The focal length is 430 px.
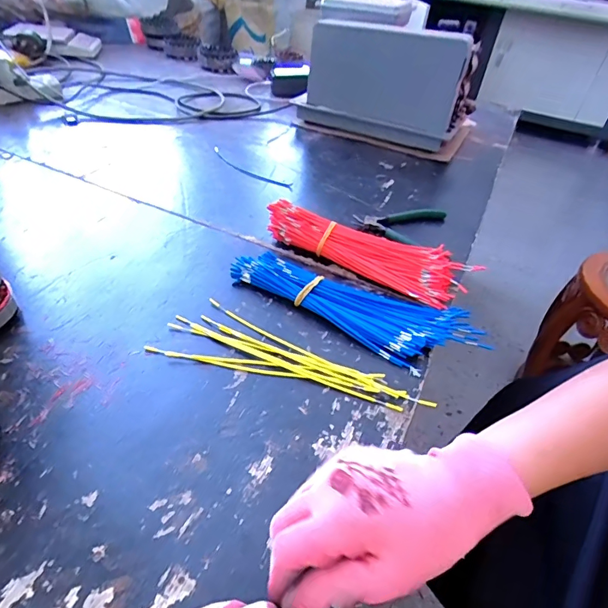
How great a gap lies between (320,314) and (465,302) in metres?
0.94

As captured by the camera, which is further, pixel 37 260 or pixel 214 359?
pixel 37 260

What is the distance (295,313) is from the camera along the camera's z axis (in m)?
0.49

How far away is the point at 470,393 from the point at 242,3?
2016 mm

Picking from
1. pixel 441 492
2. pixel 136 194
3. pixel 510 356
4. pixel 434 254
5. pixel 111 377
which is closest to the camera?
pixel 441 492

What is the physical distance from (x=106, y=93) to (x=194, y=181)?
48.2 cm

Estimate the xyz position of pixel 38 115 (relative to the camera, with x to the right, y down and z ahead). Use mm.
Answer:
(-543, -386, 875)

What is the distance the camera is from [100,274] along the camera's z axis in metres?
0.52

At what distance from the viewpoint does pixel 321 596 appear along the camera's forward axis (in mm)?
226

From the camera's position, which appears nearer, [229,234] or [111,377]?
[111,377]

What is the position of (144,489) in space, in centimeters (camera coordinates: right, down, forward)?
(-12.2, 14.2, 33.1)

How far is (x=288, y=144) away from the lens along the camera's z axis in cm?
86.9

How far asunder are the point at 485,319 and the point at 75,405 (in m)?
1.19

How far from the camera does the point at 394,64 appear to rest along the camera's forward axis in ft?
3.14

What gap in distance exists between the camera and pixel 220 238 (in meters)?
0.58

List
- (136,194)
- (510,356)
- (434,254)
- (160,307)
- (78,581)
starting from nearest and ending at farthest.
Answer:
(78,581) → (160,307) → (434,254) → (136,194) → (510,356)

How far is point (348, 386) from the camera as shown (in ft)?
1.35

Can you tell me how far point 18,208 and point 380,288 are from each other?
0.52 metres

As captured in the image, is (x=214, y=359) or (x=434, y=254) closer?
(x=214, y=359)

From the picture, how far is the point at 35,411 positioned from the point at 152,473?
12.6 cm

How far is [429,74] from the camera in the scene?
35.53 inches

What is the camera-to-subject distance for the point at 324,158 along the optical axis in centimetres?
82.2

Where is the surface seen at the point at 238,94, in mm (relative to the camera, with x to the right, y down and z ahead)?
(-159, -511, 1043)
